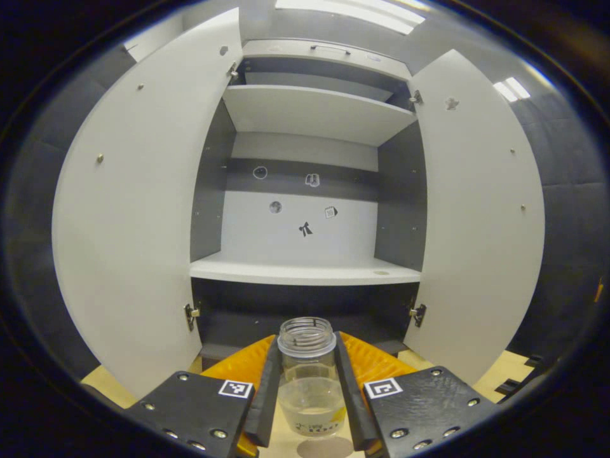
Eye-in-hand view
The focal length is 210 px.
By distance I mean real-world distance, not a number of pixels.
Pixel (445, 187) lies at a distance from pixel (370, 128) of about 32.8 cm.
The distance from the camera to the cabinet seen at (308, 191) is 65.1 cm.
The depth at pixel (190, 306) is 31.1 cm.
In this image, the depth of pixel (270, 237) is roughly 64.1 cm.
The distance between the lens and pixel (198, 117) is 26.2 cm.
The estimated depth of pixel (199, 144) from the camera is 30.0 cm.
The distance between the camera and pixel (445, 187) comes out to 33.7 cm.
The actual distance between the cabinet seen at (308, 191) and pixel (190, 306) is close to 50.7 cm.
